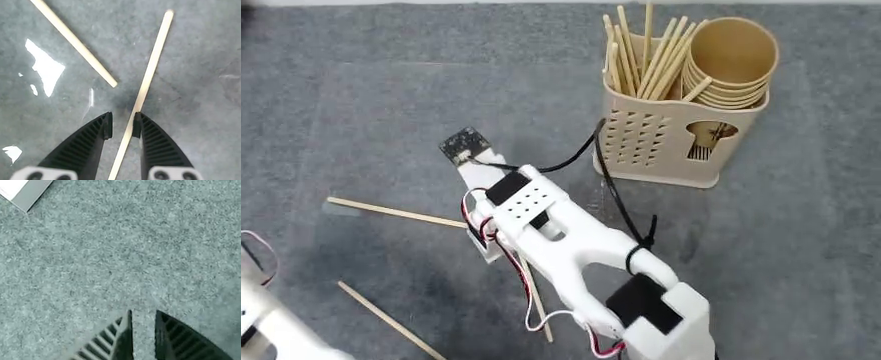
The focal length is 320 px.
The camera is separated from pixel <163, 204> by 23.4 centimetres.
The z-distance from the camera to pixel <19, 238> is 25.5 centimetres.
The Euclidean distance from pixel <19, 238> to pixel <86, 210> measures 5.5 centimetres.
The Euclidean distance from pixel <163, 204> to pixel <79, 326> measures 10.5 centimetres.
